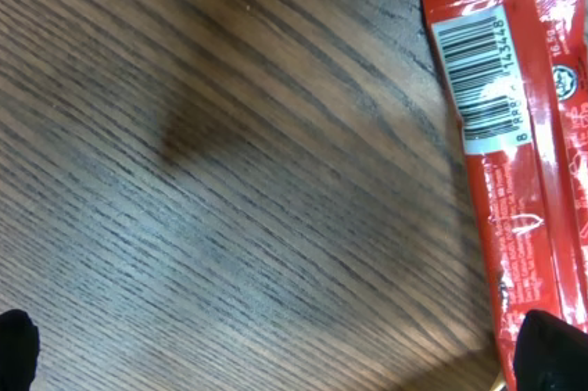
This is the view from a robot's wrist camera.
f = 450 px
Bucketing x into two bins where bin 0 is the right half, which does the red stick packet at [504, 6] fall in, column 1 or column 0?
Column 0.
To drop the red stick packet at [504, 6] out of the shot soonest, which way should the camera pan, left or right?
Left.
